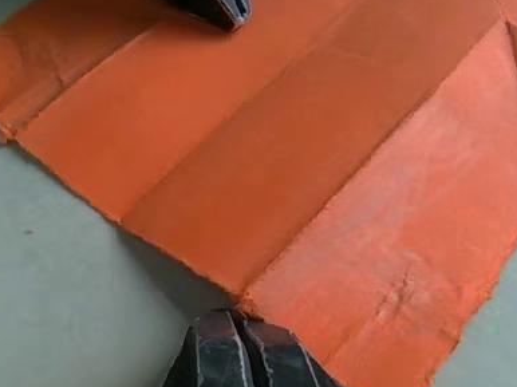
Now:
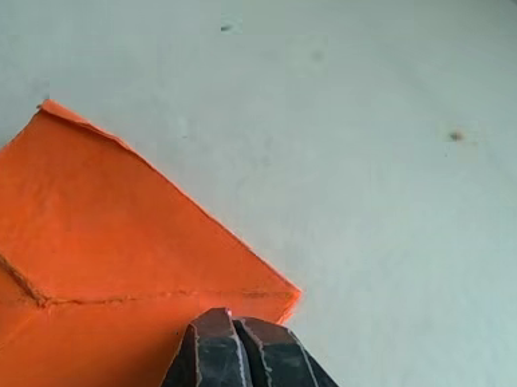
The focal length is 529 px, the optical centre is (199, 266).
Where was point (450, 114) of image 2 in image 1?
out of view
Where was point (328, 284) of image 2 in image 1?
out of view
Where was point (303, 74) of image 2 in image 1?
out of view
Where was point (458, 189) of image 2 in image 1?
out of view
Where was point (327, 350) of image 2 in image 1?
out of view
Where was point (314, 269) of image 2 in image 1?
out of view
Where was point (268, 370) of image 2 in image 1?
on the gripper
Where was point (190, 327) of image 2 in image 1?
on the gripper
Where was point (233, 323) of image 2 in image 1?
on the gripper
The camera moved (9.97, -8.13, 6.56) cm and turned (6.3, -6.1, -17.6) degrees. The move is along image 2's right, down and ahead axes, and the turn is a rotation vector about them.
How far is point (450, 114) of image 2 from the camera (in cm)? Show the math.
Same point in image 1: out of view, so can't triangulate
Depth ≈ 14.5 cm
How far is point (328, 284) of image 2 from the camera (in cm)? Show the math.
Same point in image 1: out of view, so can't triangulate
Depth ≈ 11.4 cm
